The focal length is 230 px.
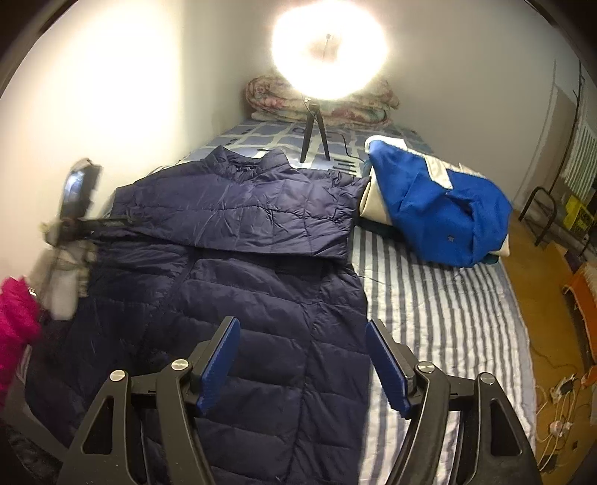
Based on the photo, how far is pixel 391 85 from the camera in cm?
105.8

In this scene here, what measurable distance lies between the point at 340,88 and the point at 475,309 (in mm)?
616

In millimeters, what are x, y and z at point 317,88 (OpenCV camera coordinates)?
(49, -459, 507)

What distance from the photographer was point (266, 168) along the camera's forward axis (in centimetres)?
50.0

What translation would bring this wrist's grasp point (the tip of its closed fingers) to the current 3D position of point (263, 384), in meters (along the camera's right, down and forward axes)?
(-0.038, 0.094, 0.078)

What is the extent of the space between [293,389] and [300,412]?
0.085 ft

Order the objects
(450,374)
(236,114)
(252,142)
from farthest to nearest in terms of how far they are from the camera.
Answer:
(236,114), (252,142), (450,374)

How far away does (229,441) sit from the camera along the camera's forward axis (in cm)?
16.5

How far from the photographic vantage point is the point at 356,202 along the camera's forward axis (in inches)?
14.89

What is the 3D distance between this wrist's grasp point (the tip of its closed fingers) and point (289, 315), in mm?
138

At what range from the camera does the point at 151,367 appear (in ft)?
0.659

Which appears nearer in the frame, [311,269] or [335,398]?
[335,398]

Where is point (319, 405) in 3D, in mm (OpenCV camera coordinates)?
(20, 146, 191)

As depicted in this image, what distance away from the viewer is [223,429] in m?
0.173

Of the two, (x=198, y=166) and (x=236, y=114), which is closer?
(x=198, y=166)

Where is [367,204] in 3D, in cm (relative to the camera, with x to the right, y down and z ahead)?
(11.2, -8.6, 36.3)

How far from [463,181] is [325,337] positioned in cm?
43.8

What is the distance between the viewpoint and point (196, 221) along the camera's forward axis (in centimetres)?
37.2

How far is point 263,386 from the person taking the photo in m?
0.206

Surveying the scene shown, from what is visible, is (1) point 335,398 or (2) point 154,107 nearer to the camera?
(1) point 335,398

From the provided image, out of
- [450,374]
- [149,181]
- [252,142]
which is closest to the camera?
[450,374]

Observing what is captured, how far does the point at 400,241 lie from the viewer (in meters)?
0.386

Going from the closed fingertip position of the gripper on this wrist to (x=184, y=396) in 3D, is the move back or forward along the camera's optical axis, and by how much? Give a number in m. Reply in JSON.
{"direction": "back", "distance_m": 0.072}

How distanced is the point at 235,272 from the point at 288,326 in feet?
0.339

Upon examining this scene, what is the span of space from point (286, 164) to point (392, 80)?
1195 mm

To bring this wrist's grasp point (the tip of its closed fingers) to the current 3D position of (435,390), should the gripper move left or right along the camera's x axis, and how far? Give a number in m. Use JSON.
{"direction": "right", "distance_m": 0.042}

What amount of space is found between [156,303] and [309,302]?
0.199 m
